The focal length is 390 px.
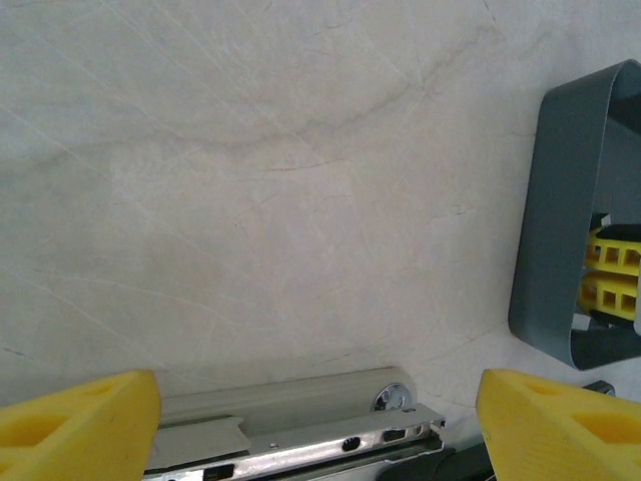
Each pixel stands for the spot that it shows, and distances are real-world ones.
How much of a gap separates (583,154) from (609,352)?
0.530 feet

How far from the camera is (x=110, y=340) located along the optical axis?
132mm

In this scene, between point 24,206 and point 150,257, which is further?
point 150,257

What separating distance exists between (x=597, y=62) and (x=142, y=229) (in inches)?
12.97

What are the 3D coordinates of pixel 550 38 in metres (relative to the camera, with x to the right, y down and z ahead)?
(0.151, -0.130, 0.249)

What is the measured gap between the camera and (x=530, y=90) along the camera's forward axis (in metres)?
0.24

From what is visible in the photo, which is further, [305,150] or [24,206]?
[305,150]

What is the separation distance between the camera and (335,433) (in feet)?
0.51

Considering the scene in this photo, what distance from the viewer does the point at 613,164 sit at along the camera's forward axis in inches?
12.13

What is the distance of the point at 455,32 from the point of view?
7.97 inches

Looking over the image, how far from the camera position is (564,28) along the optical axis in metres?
0.26

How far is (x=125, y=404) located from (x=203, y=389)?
7.8 centimetres

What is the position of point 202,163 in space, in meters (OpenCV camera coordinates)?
(-0.040, -0.028, 0.142)

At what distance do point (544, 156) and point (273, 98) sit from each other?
185 millimetres

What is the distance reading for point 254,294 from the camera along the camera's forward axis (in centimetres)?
15.9

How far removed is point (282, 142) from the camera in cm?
15.7

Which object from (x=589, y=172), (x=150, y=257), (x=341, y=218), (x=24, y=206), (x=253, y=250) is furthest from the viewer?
(x=589, y=172)
